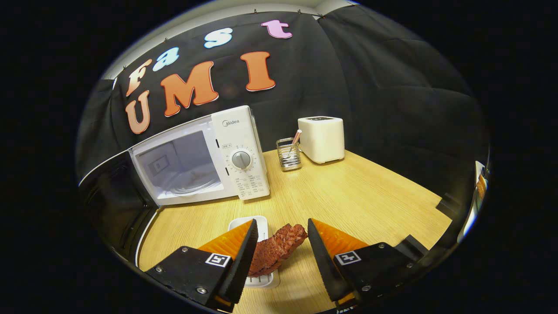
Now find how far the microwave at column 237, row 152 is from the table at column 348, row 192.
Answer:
Somewhere around 27.5 centimeters.
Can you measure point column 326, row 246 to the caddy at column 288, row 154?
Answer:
Estimated: 41.6 centimeters.
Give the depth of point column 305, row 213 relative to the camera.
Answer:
Estimated at 26.6 centimeters.
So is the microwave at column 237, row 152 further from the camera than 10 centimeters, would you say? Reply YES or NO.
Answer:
YES.
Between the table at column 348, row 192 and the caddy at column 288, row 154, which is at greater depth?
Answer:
It's the caddy.
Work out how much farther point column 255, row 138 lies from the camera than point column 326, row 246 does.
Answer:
Around 19.5 centimeters deeper.
